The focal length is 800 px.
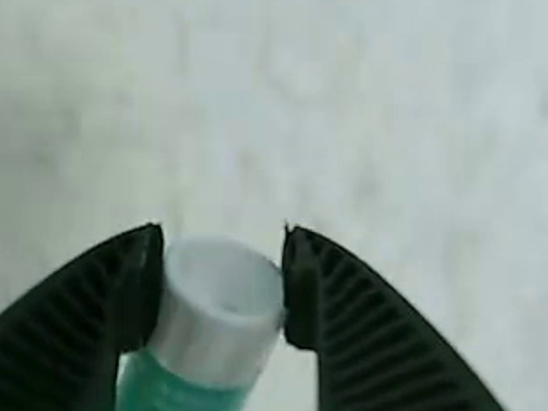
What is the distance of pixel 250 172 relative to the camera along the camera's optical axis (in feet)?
0.787

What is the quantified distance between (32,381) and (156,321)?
0.109ft

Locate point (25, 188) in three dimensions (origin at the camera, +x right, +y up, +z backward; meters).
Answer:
(-0.073, 0.005, -0.235)

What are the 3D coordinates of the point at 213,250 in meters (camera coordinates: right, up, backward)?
(-0.010, -0.008, -0.135)

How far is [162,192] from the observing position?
0.780 feet

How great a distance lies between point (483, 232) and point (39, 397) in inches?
6.80

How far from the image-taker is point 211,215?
0.238m

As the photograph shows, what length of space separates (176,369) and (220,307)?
1.2 cm

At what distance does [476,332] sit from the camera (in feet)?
0.783

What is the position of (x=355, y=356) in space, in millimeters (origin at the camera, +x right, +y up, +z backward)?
(11, -19, -107)

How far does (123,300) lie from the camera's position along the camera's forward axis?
4.57 inches

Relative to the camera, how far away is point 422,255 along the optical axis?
0.240 m

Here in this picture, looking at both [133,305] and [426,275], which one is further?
[426,275]

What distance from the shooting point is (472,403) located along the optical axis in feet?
0.320

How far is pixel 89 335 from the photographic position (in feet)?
0.353

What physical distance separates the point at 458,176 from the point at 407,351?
144 mm

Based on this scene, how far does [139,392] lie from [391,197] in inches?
5.07

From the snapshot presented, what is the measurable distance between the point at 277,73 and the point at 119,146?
0.053 m

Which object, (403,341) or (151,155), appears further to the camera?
(151,155)

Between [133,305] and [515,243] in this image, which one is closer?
[133,305]

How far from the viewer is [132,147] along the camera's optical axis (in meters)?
0.239
